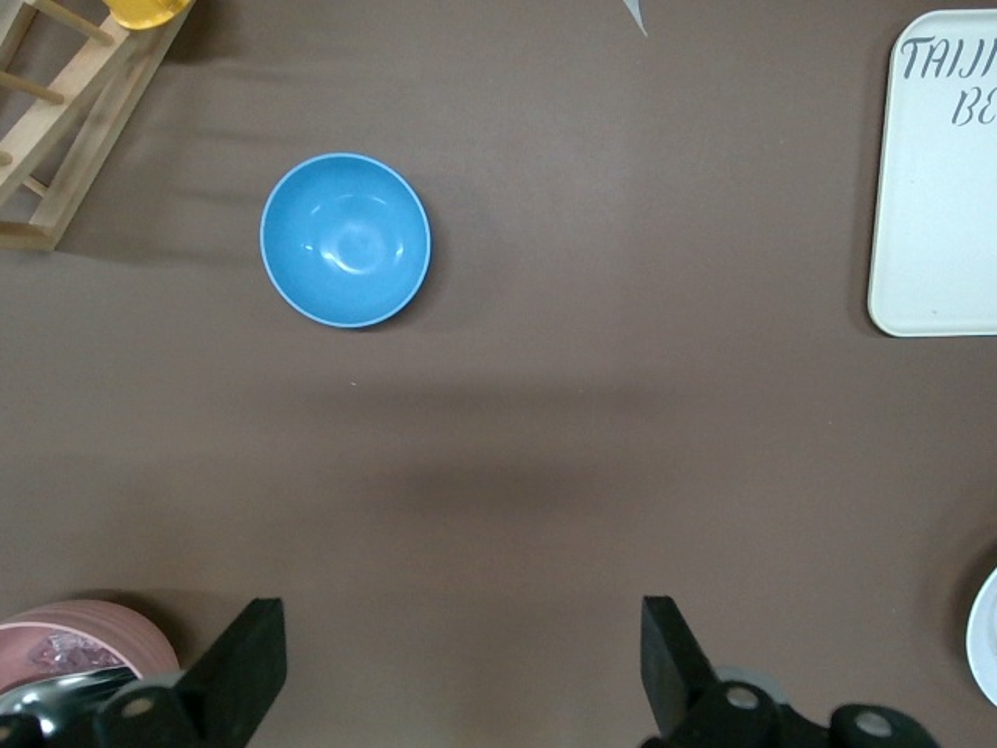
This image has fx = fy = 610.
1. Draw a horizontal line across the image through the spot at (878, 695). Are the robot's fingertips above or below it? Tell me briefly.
The robot's fingertips appear above the spot at (878, 695) in the image.
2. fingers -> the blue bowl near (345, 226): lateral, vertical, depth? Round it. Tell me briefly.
Move 13cm left, 16cm up and 36cm forward.
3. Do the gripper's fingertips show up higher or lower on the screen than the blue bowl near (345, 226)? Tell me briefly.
The gripper's fingertips are lower in the image.
